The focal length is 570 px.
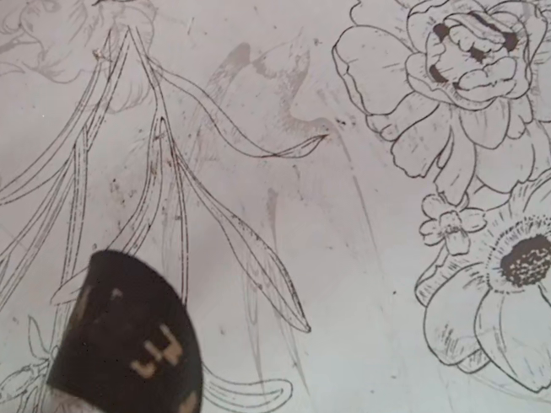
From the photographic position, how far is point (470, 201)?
0.785 feet

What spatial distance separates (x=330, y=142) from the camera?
0.23 metres

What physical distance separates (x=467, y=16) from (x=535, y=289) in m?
0.11

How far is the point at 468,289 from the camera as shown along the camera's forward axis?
0.764 ft

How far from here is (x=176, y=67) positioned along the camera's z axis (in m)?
0.23

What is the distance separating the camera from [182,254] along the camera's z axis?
21.8 cm

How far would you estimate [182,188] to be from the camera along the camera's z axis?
223mm

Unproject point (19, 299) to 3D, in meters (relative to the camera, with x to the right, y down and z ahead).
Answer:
(-0.097, 0.033, 0.206)

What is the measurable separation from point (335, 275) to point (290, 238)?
0.068 feet

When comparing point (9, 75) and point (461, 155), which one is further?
point (461, 155)

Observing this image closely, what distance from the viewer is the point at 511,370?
23.0 cm

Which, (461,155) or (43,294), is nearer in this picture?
(43,294)

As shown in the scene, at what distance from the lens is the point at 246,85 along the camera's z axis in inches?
9.21

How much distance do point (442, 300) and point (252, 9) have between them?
0.13m

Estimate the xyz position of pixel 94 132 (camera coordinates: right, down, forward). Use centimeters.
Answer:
(-7.4, -2.8, 22.1)

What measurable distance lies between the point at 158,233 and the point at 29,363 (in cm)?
6.5

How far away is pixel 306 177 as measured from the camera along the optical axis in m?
0.23

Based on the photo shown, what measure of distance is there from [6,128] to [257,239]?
0.11m

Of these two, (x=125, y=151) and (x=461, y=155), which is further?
(x=461, y=155)

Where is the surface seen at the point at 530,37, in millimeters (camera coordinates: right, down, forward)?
(105, -69, 256)

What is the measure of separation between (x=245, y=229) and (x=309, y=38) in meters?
0.08
